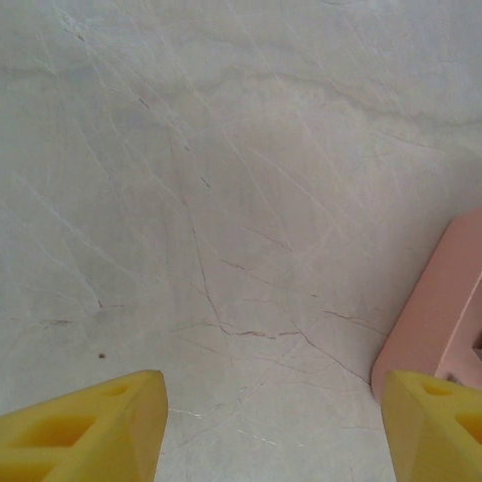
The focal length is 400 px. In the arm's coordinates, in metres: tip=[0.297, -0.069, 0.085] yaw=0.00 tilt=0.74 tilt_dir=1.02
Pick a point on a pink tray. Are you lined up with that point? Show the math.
Pink tray: pixel (458, 302)
Where the gripper would land, going straight down: (198, 357)
Error right in the image ~ 0.095 m
Error up in the image ~ 0.021 m
Image right, in the arm's axes = (cos(yaw), sin(yaw)) = (cos(0.00), sin(0.00)) = (1.000, 0.000)
Image up, in the arm's axes = (-sin(yaw), cos(yaw)) = (0.000, 1.000)
Move = error right * image right + error up * image up = 0.095 * (1.000, 0.000) + 0.021 * (0.000, 1.000) = (0.095, 0.021) m
New position = tip + move = (0.297, -0.069) + (0.095, 0.021) = (0.392, -0.048) m
Length of the move = sqrt(0.095**2 + 0.021**2) = 0.097 m
Lined up (within 0.02 m)? 0.097 >= 0.02, so no
